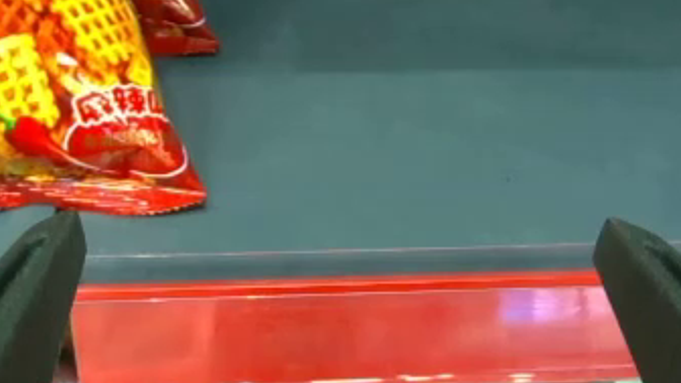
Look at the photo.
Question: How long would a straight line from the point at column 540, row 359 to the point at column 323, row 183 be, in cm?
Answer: 10.1

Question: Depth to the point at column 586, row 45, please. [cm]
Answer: 36.6

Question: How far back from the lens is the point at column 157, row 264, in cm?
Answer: 21.6

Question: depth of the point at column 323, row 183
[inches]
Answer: 10.1

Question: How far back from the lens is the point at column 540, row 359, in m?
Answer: 0.226

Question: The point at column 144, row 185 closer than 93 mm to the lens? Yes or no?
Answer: No.

